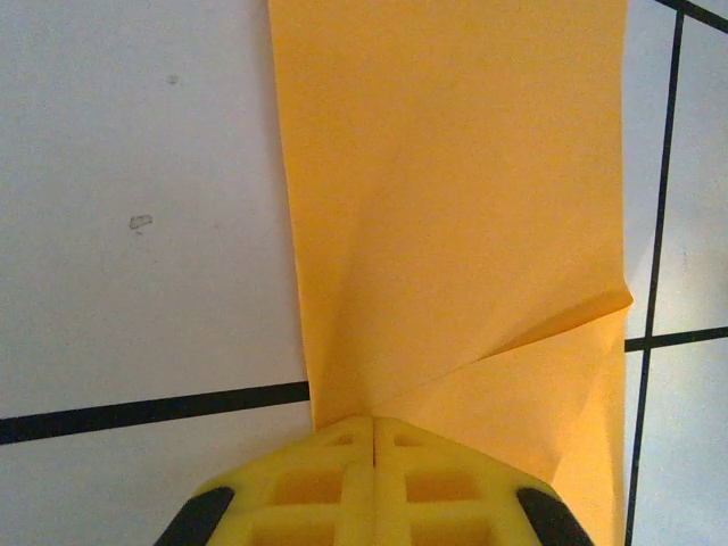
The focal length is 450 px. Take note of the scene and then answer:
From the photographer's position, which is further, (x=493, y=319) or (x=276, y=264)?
(x=493, y=319)

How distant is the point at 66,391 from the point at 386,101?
0.075 meters

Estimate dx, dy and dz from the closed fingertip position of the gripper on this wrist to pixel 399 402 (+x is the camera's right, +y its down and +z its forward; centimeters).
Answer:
(0.7, -0.7, 0.4)

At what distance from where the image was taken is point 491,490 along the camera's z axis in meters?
0.064

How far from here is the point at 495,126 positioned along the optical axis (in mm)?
102

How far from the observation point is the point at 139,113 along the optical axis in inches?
2.74

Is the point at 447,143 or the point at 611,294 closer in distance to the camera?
the point at 447,143

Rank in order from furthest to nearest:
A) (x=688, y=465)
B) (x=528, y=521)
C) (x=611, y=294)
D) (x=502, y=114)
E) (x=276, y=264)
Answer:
(x=688, y=465), (x=611, y=294), (x=502, y=114), (x=276, y=264), (x=528, y=521)

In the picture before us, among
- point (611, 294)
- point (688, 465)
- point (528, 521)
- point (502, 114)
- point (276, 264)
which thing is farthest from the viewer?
point (688, 465)

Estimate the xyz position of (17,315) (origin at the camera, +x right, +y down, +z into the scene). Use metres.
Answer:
(-0.050, 0.006, 0.065)

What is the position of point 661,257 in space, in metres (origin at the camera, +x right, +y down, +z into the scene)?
(0.092, -0.006, 0.138)

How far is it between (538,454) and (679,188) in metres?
0.093

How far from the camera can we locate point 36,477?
0.068m

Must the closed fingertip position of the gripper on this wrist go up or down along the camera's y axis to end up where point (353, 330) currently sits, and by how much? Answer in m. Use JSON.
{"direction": "up", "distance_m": 0.023}

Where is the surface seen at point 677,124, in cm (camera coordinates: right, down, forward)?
(9.5, -4.6, 13.4)

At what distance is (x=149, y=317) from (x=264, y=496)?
34 mm

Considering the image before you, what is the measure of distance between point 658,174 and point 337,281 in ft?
0.352

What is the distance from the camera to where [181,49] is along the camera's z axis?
71 mm

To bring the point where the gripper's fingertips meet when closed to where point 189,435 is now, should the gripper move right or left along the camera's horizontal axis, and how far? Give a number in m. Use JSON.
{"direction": "left", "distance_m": 0.032}

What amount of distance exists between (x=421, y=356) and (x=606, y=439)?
76mm

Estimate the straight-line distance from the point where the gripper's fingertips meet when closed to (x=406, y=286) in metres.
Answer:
0.033

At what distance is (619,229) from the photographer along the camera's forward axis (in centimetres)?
12.7

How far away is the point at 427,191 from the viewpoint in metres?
0.095

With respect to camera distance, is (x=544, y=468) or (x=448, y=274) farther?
(x=544, y=468)

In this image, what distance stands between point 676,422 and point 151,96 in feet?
0.590

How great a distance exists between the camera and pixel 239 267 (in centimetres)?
7.9

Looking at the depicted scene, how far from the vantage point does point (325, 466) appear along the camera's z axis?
71 mm
